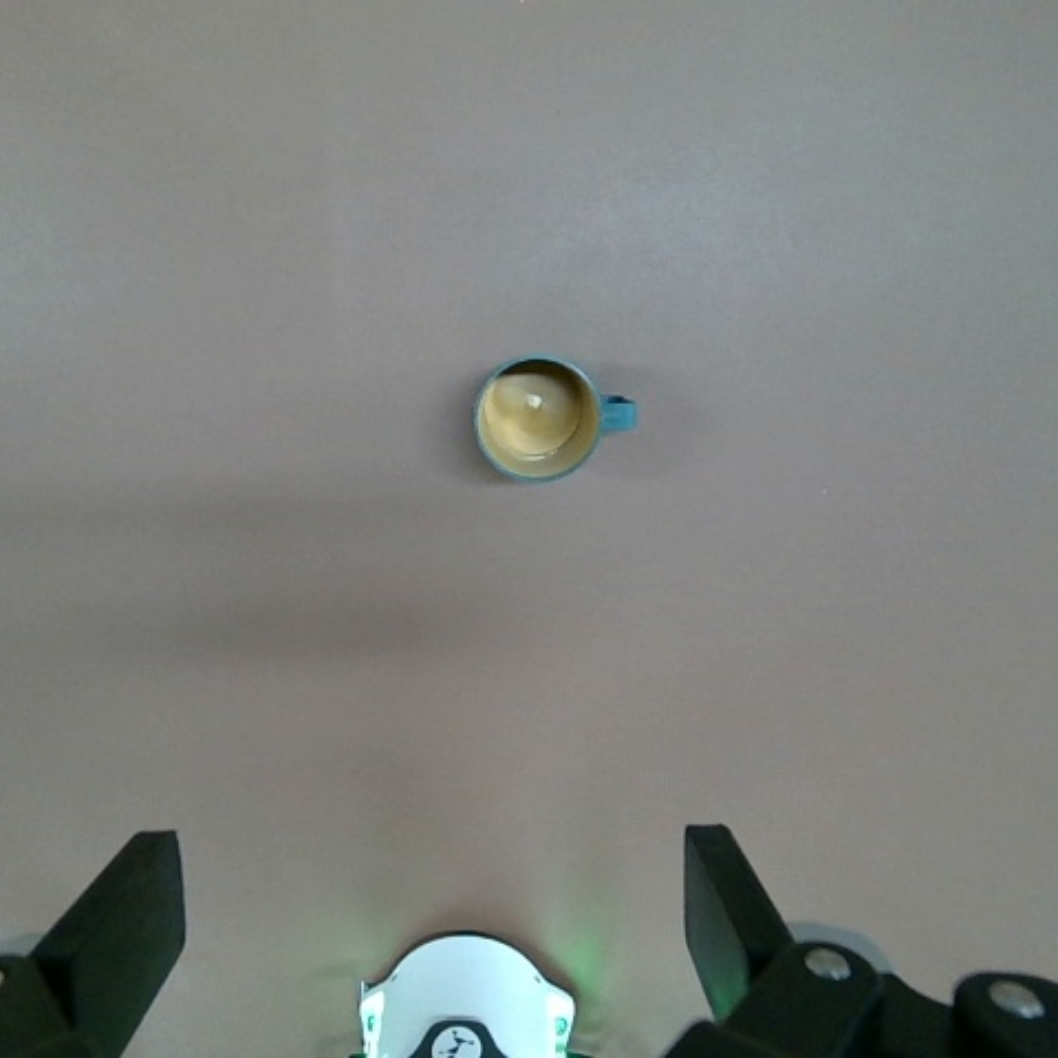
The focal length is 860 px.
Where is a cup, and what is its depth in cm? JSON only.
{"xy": [541, 413], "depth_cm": 64.2}
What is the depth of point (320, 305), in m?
0.631
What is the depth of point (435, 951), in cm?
73.4
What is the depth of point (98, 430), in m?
0.658
